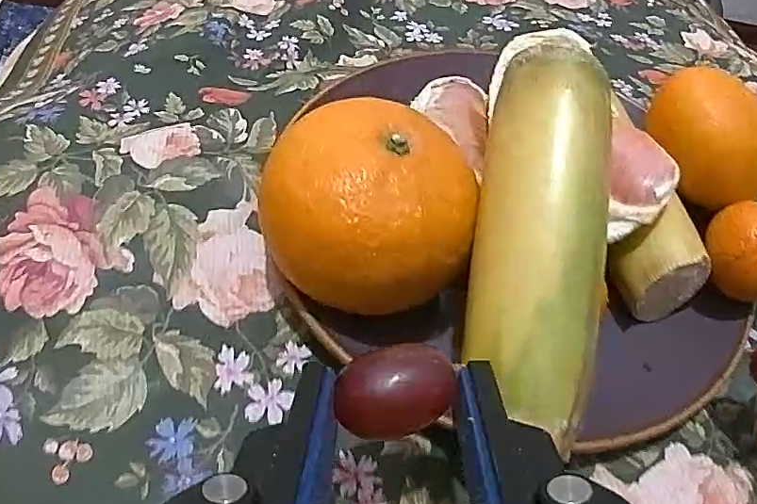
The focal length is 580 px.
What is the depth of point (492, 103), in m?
0.234
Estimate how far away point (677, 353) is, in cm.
18.7
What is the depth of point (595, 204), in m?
0.146
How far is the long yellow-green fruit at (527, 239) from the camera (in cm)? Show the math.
Real span ~ 3.5 cm
Endpoints: (475, 233), (605, 248)
Span in the image = sqrt((605 - 475)**2 + (248 - 233)**2) = 131 px
Depth = focal length * real span / span in the image = 580 * 3.5 / 131 = 15.5 cm
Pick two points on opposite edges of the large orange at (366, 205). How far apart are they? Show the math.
Real span ~ 6.1 cm
Endpoints: (349, 311), (384, 100)
Span in the image = sqrt((384 - 349)**2 + (311 - 100)**2) = 214 px
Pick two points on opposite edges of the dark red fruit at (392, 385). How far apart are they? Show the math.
Real span ~ 1.9 cm
Endpoints: (384, 349), (404, 434)
Span in the image = sqrt((404 - 384)**2 + (434 - 349)**2) = 87 px
